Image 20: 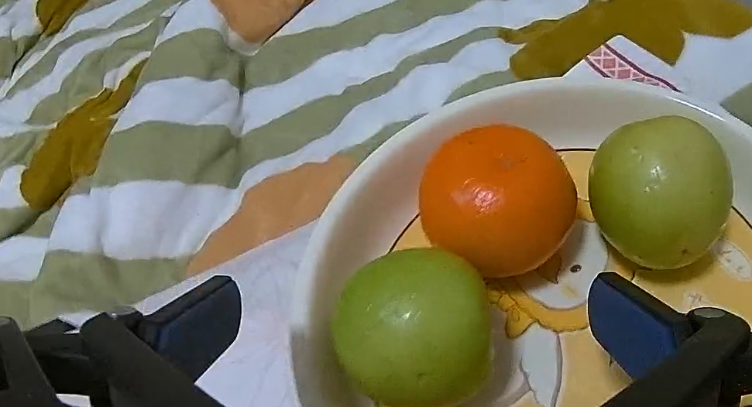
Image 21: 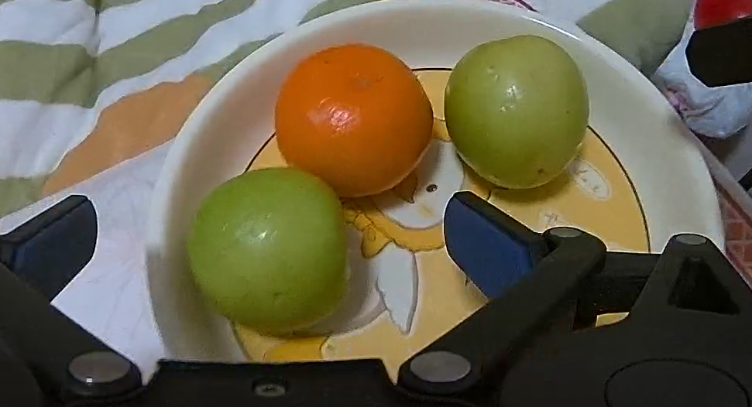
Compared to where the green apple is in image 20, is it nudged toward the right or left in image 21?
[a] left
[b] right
[a] left
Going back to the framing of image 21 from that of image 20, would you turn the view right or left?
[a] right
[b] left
[a] right
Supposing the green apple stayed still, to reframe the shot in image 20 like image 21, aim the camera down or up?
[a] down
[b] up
[a] down
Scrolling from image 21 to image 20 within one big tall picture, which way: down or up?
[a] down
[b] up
[b] up
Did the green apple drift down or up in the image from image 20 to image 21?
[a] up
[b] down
[a] up
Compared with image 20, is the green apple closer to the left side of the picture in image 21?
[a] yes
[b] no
[a] yes
